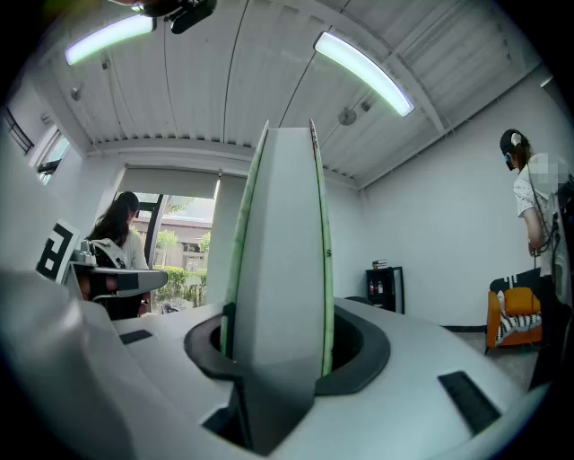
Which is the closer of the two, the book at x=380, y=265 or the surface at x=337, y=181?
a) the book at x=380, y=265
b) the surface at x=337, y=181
a)
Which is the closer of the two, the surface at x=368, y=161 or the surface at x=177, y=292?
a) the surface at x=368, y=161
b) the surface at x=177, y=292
b)
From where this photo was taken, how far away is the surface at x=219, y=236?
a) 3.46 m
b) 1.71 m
b)
